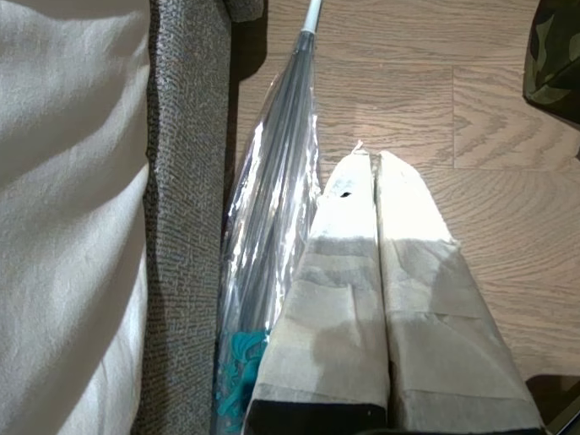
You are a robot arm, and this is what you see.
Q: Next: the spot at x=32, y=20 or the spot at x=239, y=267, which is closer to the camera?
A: the spot at x=32, y=20
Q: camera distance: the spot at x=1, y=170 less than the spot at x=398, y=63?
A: yes
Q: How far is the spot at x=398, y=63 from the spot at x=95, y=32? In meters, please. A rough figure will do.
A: 0.48 m
